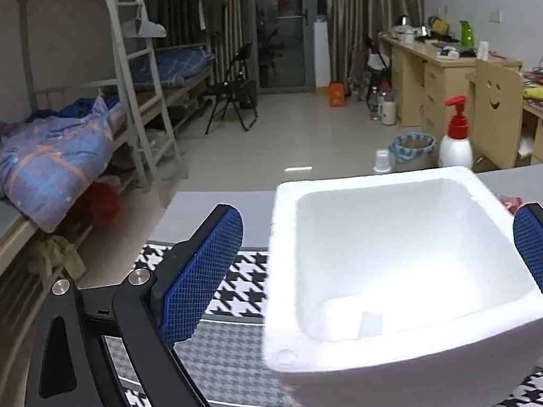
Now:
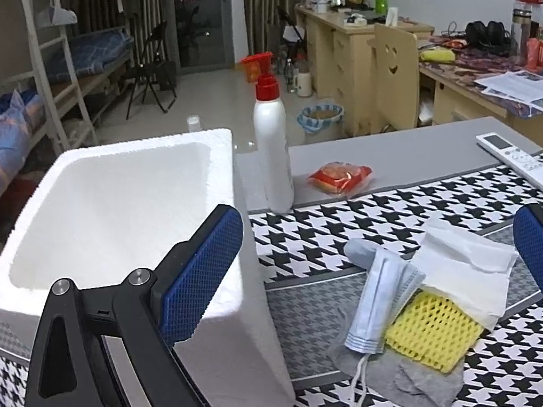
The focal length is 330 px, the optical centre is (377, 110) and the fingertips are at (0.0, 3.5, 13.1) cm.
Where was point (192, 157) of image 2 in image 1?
[437, 191]
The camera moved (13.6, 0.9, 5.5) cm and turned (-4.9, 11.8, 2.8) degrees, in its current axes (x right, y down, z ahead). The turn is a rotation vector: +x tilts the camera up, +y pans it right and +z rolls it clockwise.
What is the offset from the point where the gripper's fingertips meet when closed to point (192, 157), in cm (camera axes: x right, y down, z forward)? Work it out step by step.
Match in image 1: (437, 191)
Lens distortion: too large to triangulate
Depth ≈ 23.2 cm
Right of the camera ≈ -14.8 cm
Down from the camera ≈ 3.7 cm
From the fingertips = (right, down, depth) - fingertips = (-14.8, 3.7, 23.2) - (0.0, 3.5, 13.1) = (-14.8, 0.2, 10.1) cm
If I closed now, would that point be between the fingertips? no
